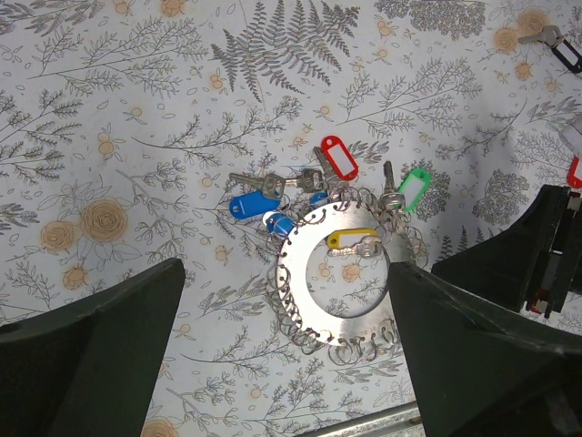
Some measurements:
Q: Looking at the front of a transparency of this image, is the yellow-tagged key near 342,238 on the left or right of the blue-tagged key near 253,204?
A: right
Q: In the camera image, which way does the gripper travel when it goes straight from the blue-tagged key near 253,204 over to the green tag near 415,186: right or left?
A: right
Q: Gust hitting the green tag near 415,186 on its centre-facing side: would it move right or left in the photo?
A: right
